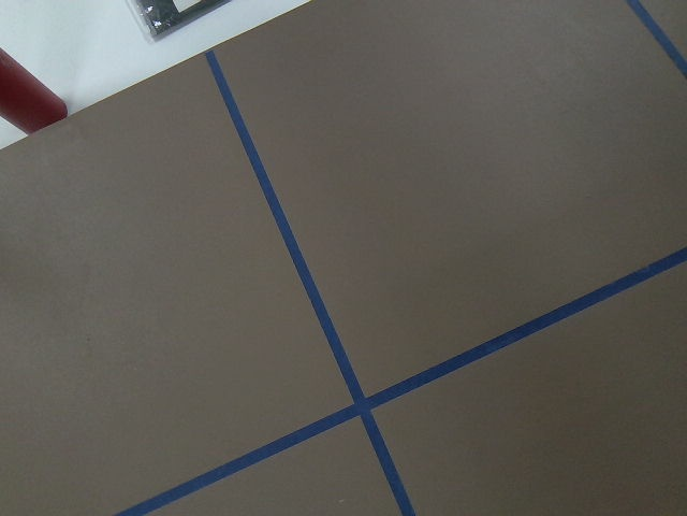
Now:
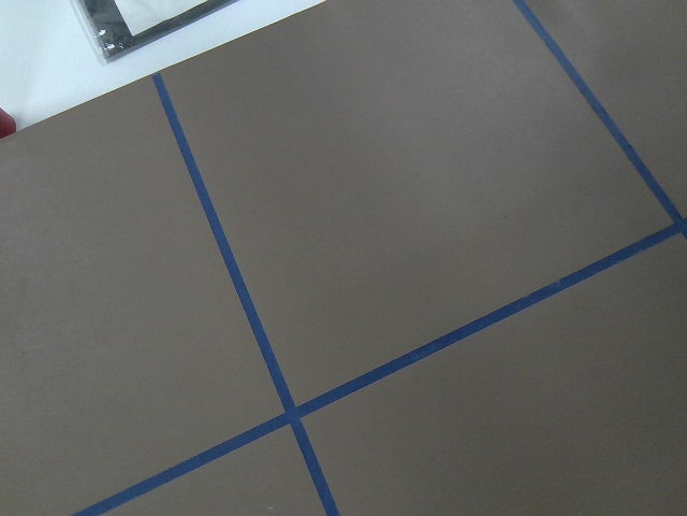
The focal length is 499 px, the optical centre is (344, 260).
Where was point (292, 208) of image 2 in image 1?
[355, 189]
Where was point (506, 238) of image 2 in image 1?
[588, 219]
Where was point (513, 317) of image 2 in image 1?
[597, 305]
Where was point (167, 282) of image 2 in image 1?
[229, 268]
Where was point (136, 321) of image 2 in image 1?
[199, 309]
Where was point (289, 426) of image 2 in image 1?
[358, 417]
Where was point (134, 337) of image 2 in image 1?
[197, 325]
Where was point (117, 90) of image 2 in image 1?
[170, 70]
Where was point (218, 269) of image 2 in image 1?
[280, 255]
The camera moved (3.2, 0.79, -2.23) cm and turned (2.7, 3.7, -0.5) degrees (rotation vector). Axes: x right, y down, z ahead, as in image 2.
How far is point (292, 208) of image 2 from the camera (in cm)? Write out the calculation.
Same point in image 1: (355, 189)
Lens distortion: small
With the camera's turn undone = (355, 189) rotated by (-2.7, -3.7, 0.5) degrees = (323, 213)
Parallax in x = 323 − 292 = 31 px
Pixels from centre = 323 − 344 = -21 px
Depth = (focal length × move right − pixels from centre × move ahead) / parallax = (499 × 3.2 − (-21) × (-2.23)) / 31 = (1596.8 − 46.83) / 31 = 1549.97 / 31 = 50.0 cm
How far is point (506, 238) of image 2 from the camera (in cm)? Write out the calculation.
Same point in image 1: (588, 219)
Lens distortion: small
With the camera's turn undone = (588, 219) rotated by (-2.7, -3.7, 0.5) degrees = (549, 245)
Parallax in x = 549 − 506 = 43 px
Pixels from centre = 549 − 344 = 205 px
Depth = (focal length × move right − pixels from centre × move ahead) / parallax = (499 × 3.2 − 205 × (-2.23)) / 43 = (1596.8 − (-457.15)) / 43 = 2053.95 / 43 = 47.8 cm
